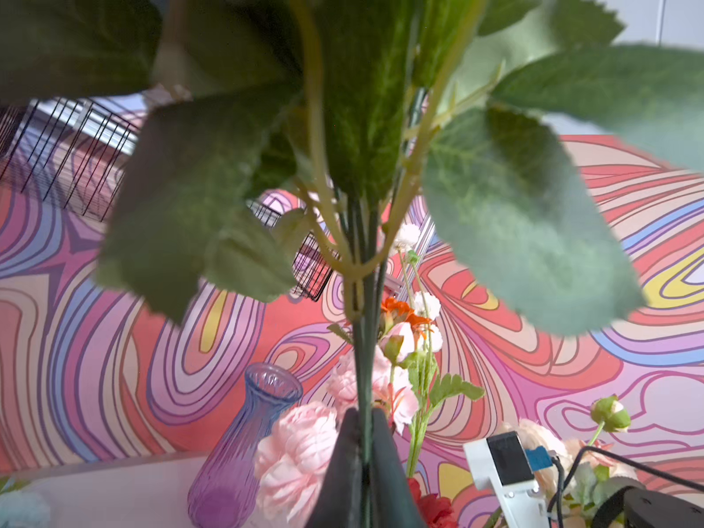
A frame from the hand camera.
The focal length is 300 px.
Check whether the distance from the camera to the purple vase at column 243, row 439 exceeds 1m.
=> No
What's the range from the camera to the spot at pixel column 88, row 236 in metres? Just the number.
=> 0.43
Report the depth value at the spot at pixel column 134, row 507. (Unit: metres) Just the number.
=> 0.45
Compute the depth of the spot at pixel column 348, row 496 in camera coordinates. (Unit: metres) Just the number.
=> 0.06
